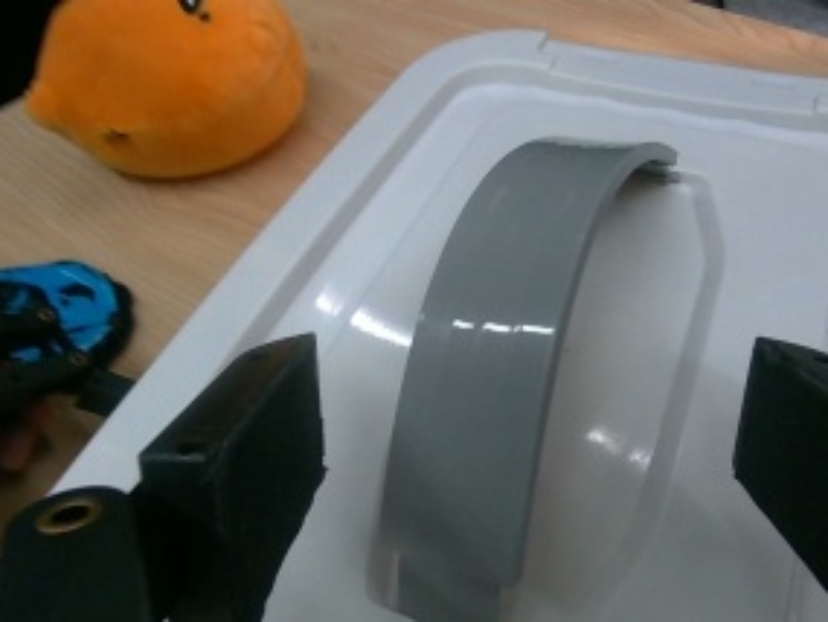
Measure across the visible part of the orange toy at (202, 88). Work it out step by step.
Real span ≈ 14.7 cm
Edges: (30, 88), (303, 88)
Span in the image = 303 - 30 = 273 px
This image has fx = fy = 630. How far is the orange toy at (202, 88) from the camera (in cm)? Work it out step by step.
Distance = focal length × real span / span in the image = 630 × 14.7 / 273 = 33.9 cm
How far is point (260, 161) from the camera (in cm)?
39.7
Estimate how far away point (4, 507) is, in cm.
27.0
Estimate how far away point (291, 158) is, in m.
0.396
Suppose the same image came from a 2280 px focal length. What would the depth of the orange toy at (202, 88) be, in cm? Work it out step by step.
Distance = focal length × real span / span in the image = 2280 × 14.7 / 273 = 122.8 cm
